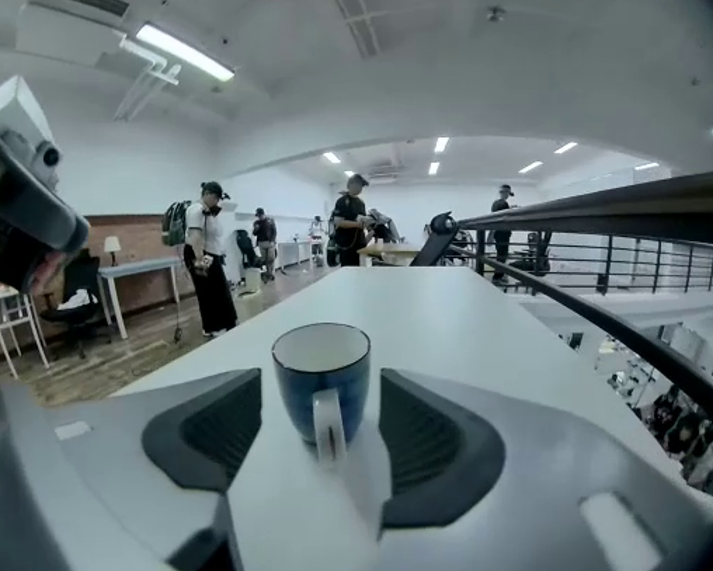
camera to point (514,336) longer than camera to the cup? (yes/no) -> Yes.
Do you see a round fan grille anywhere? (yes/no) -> No.
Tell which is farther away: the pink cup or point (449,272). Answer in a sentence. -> I can't see the pink cup here.
